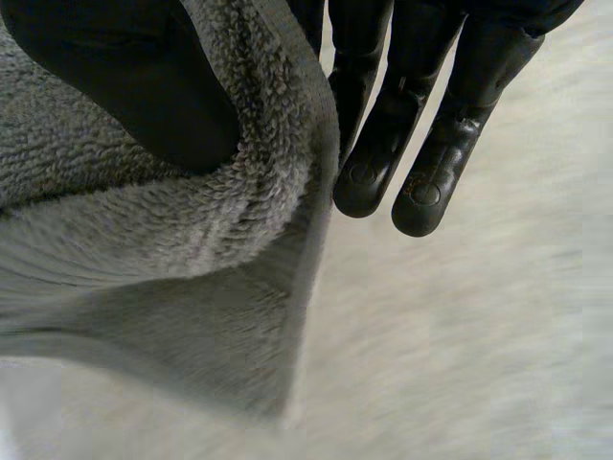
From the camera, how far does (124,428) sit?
0.494m

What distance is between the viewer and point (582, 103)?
0.626 meters

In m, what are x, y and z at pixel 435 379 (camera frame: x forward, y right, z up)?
(0.553, 0.195, -0.226)

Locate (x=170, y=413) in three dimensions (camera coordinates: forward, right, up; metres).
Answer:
(0.503, -0.179, -0.250)

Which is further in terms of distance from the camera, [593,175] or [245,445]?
[593,175]

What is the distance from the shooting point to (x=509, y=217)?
23.23 inches

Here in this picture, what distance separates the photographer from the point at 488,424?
0.558 m

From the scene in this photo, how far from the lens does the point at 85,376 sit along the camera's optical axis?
49.4 centimetres

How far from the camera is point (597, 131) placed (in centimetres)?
62.5

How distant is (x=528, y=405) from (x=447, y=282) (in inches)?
8.90

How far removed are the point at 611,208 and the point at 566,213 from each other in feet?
0.276

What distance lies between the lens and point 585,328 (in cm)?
59.1

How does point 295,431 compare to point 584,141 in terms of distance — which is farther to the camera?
point 584,141

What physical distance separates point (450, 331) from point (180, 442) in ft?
1.351

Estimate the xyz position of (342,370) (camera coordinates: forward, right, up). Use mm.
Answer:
(537, 56, -204)

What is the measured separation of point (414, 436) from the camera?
54.2 centimetres

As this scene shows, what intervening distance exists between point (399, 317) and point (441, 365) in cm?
9.5

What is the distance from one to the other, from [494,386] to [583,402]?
15.0 cm

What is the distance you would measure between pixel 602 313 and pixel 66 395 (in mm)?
800

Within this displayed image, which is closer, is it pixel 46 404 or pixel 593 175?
pixel 46 404

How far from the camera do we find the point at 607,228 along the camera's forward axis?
612mm
